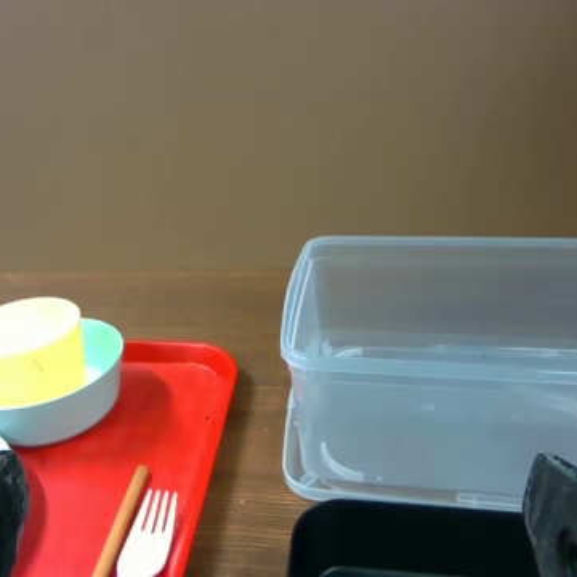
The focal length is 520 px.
### In the wrist cam view, is the black tray @ <356, 537> up or down from where the gripper points, and by how much, in millimetres? Leave out the unit. Count up as positive.
-158

### distance from fingertips to the small white bowl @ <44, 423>, in millimetres? Leave out the unit.
302

### Is the red tray @ <161, 430> at a distance of less than 400mm from the tips of the gripper fingers? Yes or no?
yes

### If the gripper were to line up with the black tray @ <356, 537>, would it shift left or right?
right

### How much more forward travel do the fingers need to be level with the black tray @ <356, 537>, in millimetres? Leave out the unit.
119

